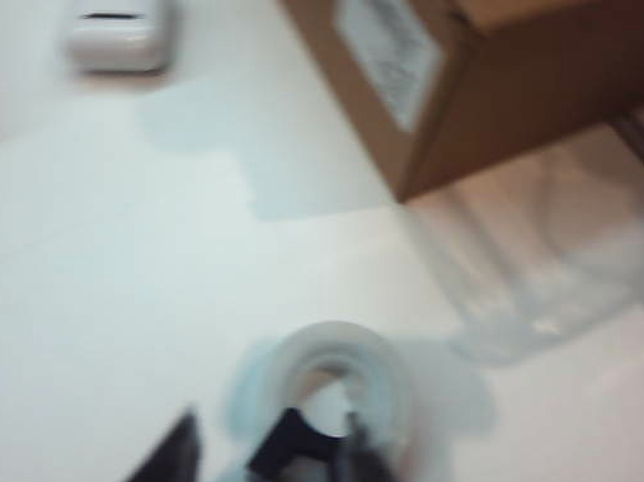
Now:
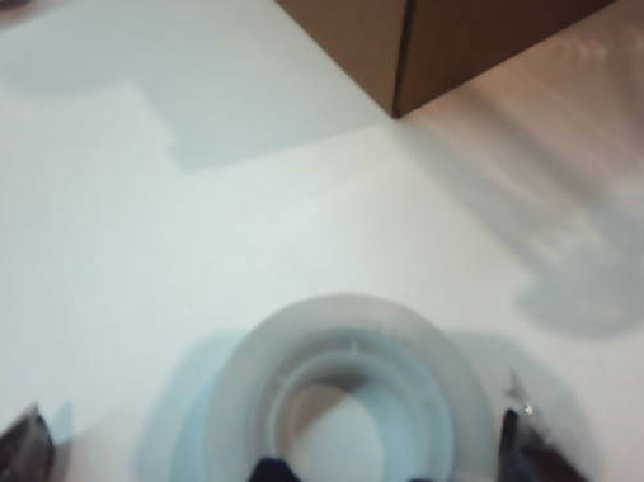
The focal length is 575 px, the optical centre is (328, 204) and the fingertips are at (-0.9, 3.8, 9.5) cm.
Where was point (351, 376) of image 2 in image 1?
[341, 369]
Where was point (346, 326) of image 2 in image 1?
[342, 341]
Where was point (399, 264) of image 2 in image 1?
[381, 305]
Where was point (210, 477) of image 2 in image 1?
[258, 414]
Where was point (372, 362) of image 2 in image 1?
[355, 363]
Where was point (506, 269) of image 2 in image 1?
[447, 317]
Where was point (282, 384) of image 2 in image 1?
[301, 369]
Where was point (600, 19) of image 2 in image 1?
[553, 148]
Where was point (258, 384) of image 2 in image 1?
[288, 367]
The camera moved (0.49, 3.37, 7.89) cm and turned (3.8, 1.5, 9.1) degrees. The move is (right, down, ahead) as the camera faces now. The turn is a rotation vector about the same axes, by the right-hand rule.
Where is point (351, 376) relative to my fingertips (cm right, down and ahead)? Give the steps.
Match in image 1: (341, 369)
Lens distortion: small
Corrected for the turn = (341, 369) rotated by (-3.8, -1.5, -9.1) degrees = (356, 408)
Disparity in y = 408 − 376 = 32 px
Pixels from centre = 408 − 204 = 204 px
Depth = (focal length × move down − pixels from centre × move ahead) / disparity = (575 × 3.37 − 204 × 7.89) / 32 = (1937.75 − 1609.56) / 32 = 328.19 / 32 = 10.3 cm
Right of the camera = (x − centre x) × depth / focal length = (351 − 328) × 10.3 / 575 = 0.4 cm
Down from the camera = (y − centre y) × depth / focal length = (376 − 204) × 10.3 / 575 = 3.1 cm
Offset = (right, down, depth) − fingertips = (0.4, 3.1, 10.3) − (-0.9, 3.8, 9.5) = (1.3, -0.7, 0.8) cm
Between the fingers? maybe
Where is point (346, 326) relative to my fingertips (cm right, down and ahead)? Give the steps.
Match in image 1: (342, 341)
Lens distortion: small
Corrected for the turn = (342, 341) rotated by (-3.8, -1.5, -9.1) degrees = (352, 379)
Disparity in y = 379 − 326 = 53 px
Pixels from centre = 379 − 204 = 175 px
Depth = (focal length × move down − pixels from centre × move ahead) / disparity = (575 × 3.37 − 175 × 7.89) / 53 = (1937.75 − 1380.75) / 53 = 557 / 53 = 10.5 cm
Right of the camera = (x − centre x) × depth / focal length = (346 − 328) × 10.5 / 575 = 0.3 cm
Down from the camera = (y − centre y) × depth / focal length = (326 − 204) × 10.5 / 575 = 2.2 cm
Offset = (right, down, depth) − fingertips = (0.3, 2.2, 10.5) − (-0.9, 3.8, 9.5) = (1.2, -1.6, 1.0) cm
Between the fingers? no
